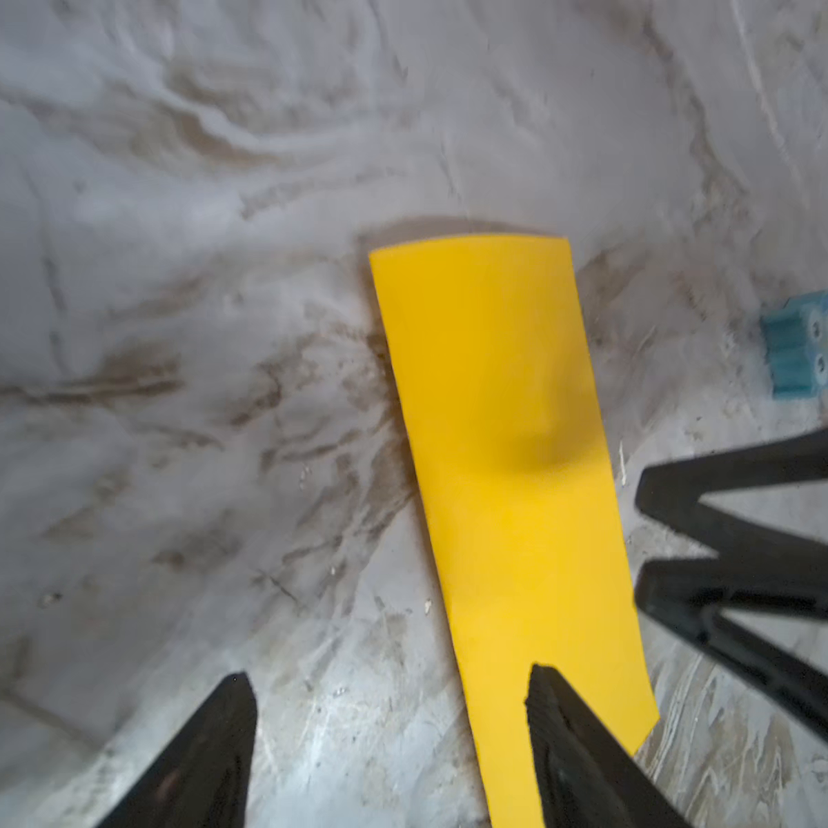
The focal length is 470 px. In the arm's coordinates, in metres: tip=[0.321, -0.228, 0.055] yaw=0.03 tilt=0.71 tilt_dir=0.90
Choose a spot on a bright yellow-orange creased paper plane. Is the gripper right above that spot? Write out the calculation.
Bright yellow-orange creased paper plane: at (478, 297)
Spot straight below the gripper: (309, 634)
Gap right in the image ≈ 0.047 m
Gap up in the image ≈ 0.095 m
Image right, in the arm's axes = (cos(yaw), sin(yaw)) = (cos(0.03), sin(0.03)) = (1.000, 0.030)
Image up, in the arm's axes = (-sin(yaw), cos(yaw)) = (-0.030, 1.000)
Move = gap right * image right + gap up * image up = 0.047 * (1.000, 0.030) + 0.095 * (-0.030, 1.000) = (0.044, 0.096) m
Goal = tip + move = (0.321, -0.228) + (0.044, 0.096) = (0.365, -0.132) m
Distance to move = sqrt(0.044^2 + 0.096^2) = 0.106 m
Lined up (within 0.02 m)? 0.106 >= 0.02, so no
